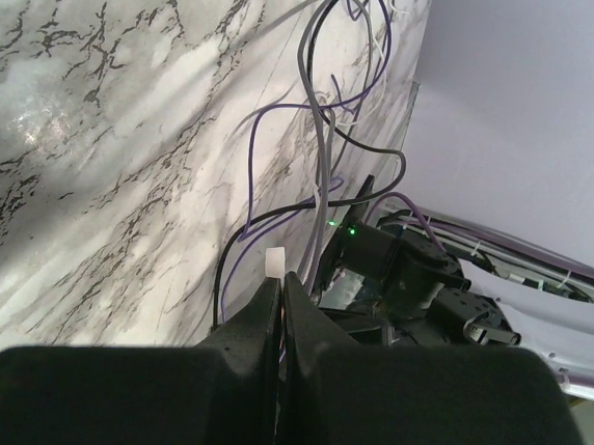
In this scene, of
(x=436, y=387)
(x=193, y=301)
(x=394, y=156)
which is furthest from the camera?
(x=394, y=156)

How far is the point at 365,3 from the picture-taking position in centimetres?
28.5

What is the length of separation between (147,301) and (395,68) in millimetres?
380

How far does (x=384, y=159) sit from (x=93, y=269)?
530 mm

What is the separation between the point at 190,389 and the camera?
3.1cm

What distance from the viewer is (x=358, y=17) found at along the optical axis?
28.0 centimetres

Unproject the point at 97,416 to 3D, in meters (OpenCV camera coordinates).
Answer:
(-0.015, 0.015, 0.030)

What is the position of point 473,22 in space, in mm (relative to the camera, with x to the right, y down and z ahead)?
(241, -274, 559)

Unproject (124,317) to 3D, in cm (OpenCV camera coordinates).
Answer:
(-7.1, 3.9, 16.5)

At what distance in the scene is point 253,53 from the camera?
0.180m

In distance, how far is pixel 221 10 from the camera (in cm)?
14.9

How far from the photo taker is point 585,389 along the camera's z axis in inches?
15.43

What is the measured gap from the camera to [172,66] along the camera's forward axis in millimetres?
137

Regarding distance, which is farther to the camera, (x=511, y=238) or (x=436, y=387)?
(x=511, y=238)

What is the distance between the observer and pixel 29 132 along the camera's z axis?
10.0 cm

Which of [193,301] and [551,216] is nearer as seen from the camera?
[193,301]

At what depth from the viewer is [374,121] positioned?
0.449 meters

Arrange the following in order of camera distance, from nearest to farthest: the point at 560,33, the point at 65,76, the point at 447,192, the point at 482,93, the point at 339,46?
the point at 65,76
the point at 339,46
the point at 560,33
the point at 482,93
the point at 447,192

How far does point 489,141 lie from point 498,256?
251mm

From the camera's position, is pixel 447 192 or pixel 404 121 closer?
pixel 404 121

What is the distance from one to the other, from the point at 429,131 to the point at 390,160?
0.312 ft

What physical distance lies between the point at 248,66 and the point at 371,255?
33.1 cm

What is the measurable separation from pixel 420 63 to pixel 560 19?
0.602 feet
